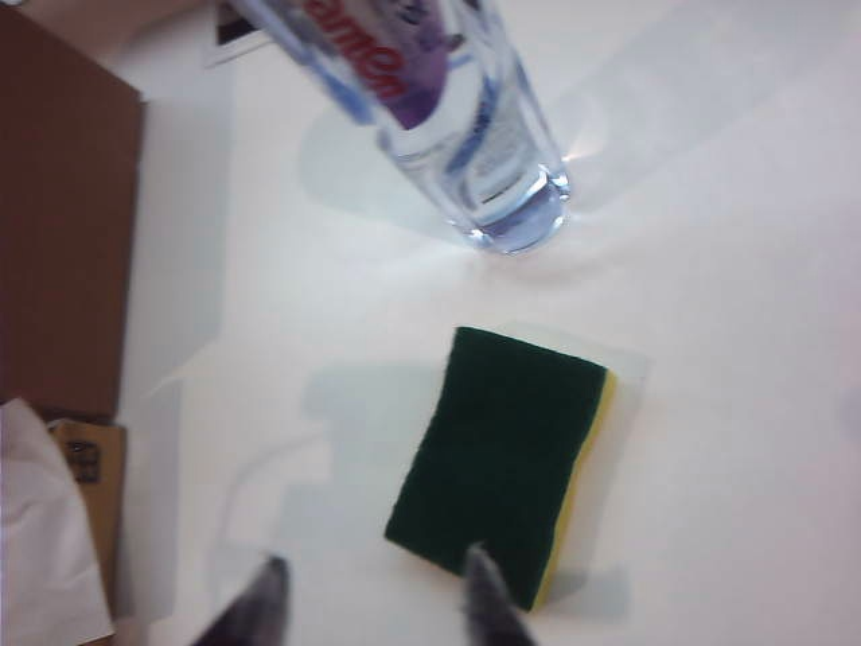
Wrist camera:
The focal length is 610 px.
Prompt: Could you tell me how long the sponge is in the real world? Roughly is fine. Write numbers in words.
Response: ten centimetres

Prompt: How wide do my fingers need to spread to hold the sponge? Roughly is fine. Write numbers in words.
Response: seven centimetres

